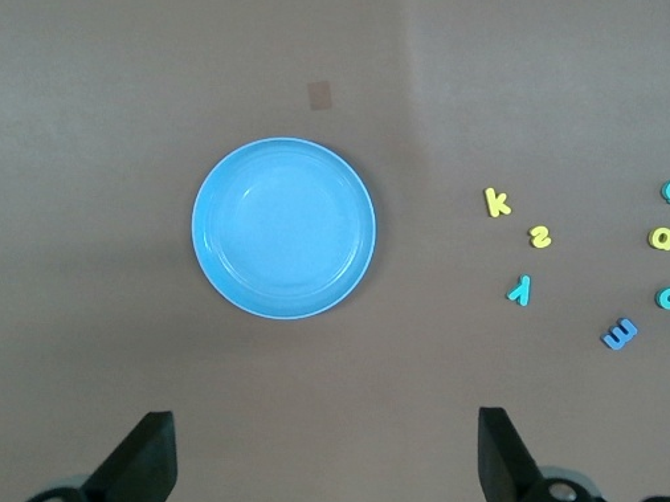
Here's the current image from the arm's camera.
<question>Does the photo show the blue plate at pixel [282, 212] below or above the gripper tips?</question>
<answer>above</answer>
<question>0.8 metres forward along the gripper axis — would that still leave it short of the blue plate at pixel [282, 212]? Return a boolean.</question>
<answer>false</answer>
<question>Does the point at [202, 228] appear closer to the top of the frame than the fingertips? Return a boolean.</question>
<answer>true</answer>
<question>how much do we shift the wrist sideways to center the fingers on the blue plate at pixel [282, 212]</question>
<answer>3.1 inches left</answer>
